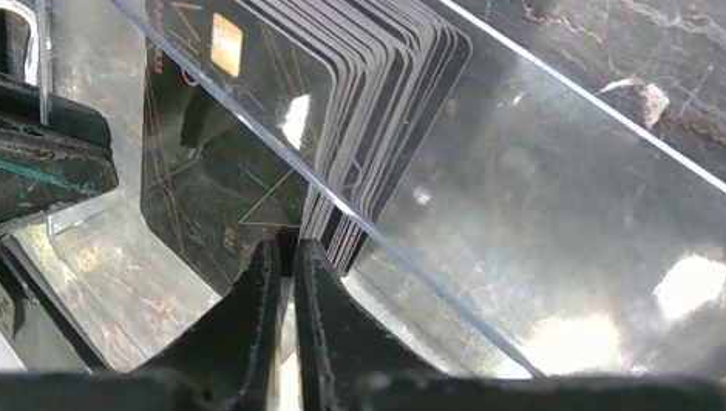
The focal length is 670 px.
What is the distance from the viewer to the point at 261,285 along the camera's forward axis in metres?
0.110

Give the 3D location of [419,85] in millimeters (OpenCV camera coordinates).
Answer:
(11, -24, 137)

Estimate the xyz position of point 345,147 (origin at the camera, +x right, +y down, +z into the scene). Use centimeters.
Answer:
(-0.4, -1.1, 13.0)

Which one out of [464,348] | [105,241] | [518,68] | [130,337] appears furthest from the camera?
[130,337]

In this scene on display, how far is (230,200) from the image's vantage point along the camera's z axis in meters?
0.154

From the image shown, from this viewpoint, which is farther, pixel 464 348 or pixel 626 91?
pixel 464 348

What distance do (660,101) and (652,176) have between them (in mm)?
15

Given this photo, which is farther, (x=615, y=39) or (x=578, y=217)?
(x=578, y=217)

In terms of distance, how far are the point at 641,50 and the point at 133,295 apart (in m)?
0.260

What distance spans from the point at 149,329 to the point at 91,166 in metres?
0.189

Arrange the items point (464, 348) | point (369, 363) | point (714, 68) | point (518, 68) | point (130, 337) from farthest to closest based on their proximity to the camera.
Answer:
point (130, 337), point (464, 348), point (518, 68), point (714, 68), point (369, 363)

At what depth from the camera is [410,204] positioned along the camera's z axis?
173mm

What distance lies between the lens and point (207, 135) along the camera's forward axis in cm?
14.7

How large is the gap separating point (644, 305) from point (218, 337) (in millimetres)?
94

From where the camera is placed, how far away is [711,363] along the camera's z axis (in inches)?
5.53

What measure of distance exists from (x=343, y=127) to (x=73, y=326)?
1.139 ft

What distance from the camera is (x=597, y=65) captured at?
0.127 m

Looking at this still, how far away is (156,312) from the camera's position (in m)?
0.306

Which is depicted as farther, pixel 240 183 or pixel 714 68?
pixel 240 183

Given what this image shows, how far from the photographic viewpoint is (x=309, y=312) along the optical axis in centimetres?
9.9

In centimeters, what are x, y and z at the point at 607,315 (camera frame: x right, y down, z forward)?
(5.2, 2.4, 15.0)

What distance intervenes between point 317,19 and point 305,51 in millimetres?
11

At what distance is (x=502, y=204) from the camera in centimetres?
15.4
